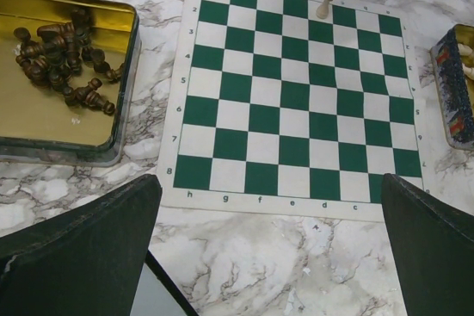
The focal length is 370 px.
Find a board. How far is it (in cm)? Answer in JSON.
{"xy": [292, 114], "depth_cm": 45.7}
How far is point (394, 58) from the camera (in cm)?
53.8
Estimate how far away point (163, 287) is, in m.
0.348
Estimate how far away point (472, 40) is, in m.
0.550
